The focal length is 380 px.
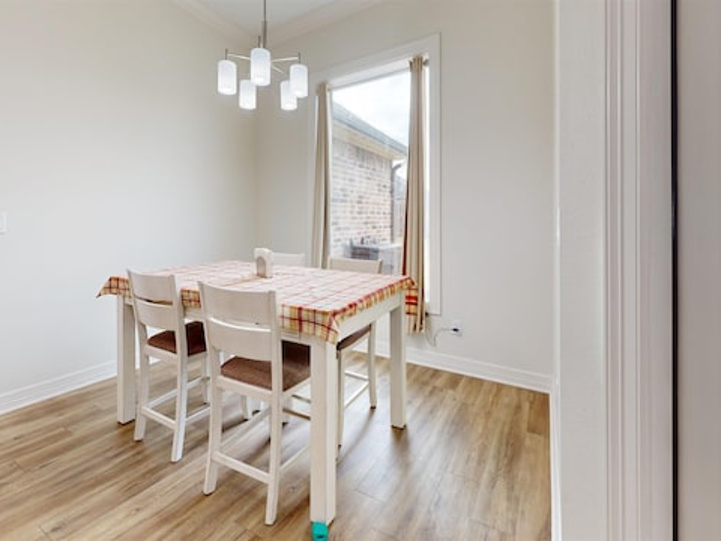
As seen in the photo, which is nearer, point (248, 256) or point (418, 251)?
point (418, 251)

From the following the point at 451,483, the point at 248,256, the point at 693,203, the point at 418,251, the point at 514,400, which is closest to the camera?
the point at 693,203

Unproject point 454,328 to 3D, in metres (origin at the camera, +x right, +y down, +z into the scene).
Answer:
(0.69, 0.43, 2.94)

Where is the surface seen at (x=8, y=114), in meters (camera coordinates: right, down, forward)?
(-2.04, -0.90, 2.08)

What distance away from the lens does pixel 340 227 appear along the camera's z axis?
11.6ft

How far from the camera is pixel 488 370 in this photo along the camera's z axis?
9.26ft

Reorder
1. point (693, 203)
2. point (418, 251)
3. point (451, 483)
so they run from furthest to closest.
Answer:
1. point (418, 251)
2. point (451, 483)
3. point (693, 203)

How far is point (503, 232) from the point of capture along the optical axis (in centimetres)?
273

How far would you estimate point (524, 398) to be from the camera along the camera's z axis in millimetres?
2507

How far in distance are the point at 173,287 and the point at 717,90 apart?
1765 mm

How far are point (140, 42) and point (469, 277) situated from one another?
118 inches

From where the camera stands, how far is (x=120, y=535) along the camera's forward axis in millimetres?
1299

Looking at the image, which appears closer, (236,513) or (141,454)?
(236,513)

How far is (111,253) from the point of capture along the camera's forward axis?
266 centimetres

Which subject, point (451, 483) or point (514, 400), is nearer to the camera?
point (451, 483)

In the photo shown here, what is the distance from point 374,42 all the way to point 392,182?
1114 mm

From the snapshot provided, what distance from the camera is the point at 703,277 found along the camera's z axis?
0.62 m

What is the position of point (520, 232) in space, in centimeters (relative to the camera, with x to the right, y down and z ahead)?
(106, -26, 267)

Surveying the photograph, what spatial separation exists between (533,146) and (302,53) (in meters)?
2.21

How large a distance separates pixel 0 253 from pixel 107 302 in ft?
2.33

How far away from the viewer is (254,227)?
3887 millimetres

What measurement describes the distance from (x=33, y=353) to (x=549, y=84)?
3.62 metres

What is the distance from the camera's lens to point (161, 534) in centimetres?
132
